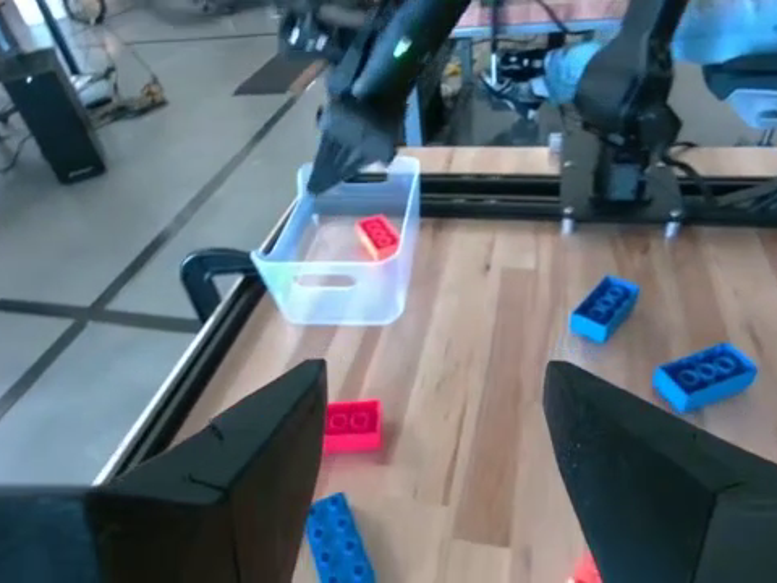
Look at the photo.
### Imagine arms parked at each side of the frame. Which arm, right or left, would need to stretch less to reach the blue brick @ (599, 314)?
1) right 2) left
1) right

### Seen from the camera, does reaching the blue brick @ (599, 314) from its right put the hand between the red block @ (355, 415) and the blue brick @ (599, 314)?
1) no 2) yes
1) no

